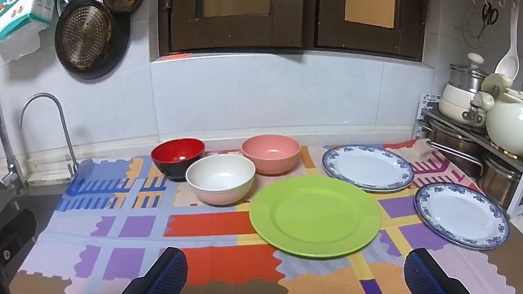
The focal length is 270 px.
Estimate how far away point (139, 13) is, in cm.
44.3
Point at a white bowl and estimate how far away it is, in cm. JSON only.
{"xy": [219, 178], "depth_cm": 51.4}
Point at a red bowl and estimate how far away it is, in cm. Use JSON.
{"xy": [188, 149], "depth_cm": 56.3}
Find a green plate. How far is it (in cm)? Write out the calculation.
Position in the image: (303, 215)
Edges: (250, 217), (380, 217)
Size in the image = 380 - 250 = 130 px
Real size ≈ 21.7 cm
Distance = focal length * real size / size in the image = 270 * 21.7 / 130 = 45.1 cm
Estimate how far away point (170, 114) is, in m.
0.58
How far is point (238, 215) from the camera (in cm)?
44.4
